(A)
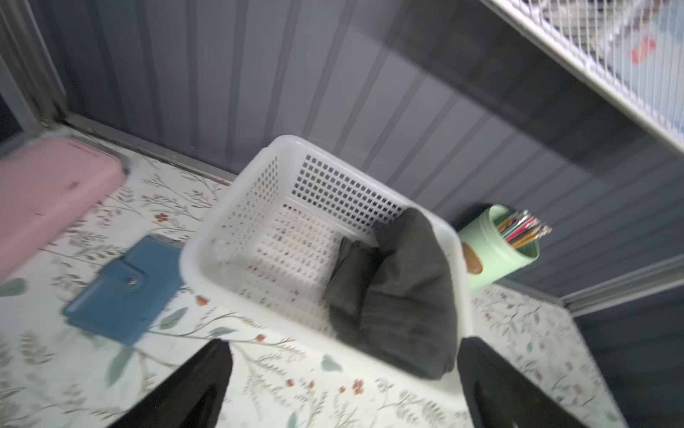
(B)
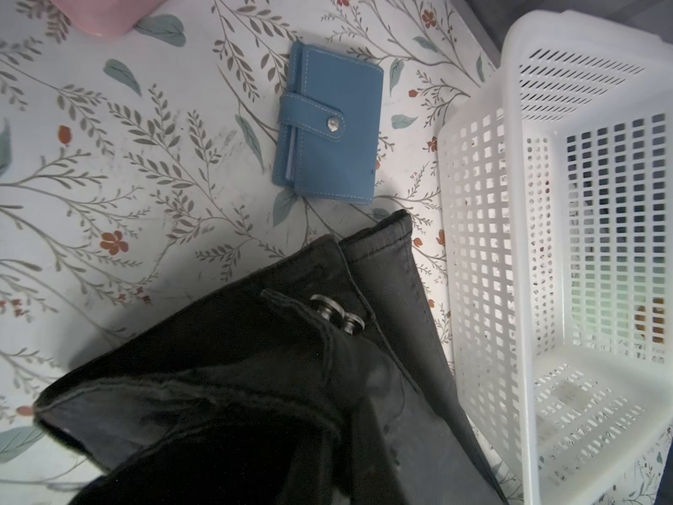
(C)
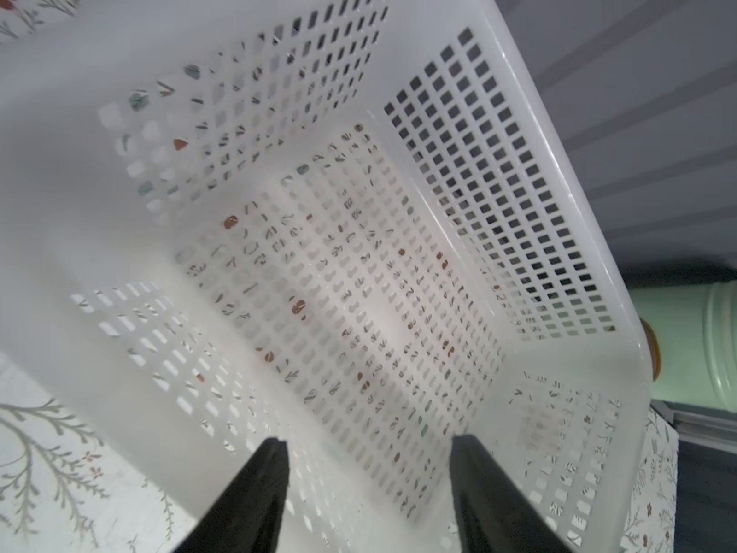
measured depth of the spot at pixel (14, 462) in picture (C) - 0.138 m.
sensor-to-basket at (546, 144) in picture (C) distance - 0.202 m.
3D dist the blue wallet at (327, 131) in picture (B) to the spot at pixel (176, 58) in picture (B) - 0.109 m.
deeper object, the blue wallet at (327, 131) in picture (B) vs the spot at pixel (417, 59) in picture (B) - The spot at pixel (417, 59) in picture (B).
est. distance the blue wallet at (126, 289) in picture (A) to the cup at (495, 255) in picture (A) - 0.502 m.
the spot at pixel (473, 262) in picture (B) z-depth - 0.241 m.
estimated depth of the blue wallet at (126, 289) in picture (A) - 0.261 m.
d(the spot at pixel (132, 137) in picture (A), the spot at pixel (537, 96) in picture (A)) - 0.620 m.
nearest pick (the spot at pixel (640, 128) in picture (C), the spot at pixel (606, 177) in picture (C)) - The spot at pixel (640, 128) in picture (C).
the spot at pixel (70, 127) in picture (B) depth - 0.168 m.
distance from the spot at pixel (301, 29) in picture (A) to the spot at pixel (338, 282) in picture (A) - 0.315 m.
